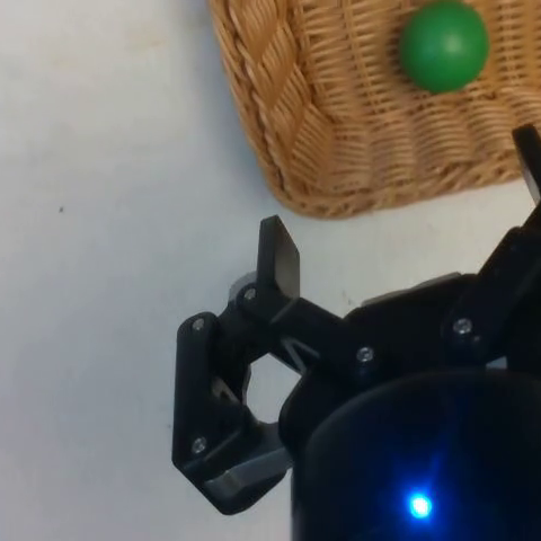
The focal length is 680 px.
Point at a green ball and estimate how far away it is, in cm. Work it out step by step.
Position in the image: (443, 40)
Opposite edges: (399, 46), (488, 46)
Size in pixels = 488 - 399 = 89 px
Physical size ≈ 4.3 cm
Depth = focal length × physical size / size in pixels = 680 × 4.3 / 89 = 32.9 cm
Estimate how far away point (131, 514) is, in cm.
55.3
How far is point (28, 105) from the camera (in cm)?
38.7
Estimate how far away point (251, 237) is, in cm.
43.0
